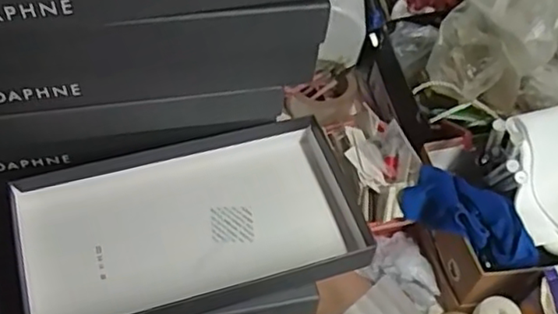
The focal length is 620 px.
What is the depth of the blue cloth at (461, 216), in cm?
71.3
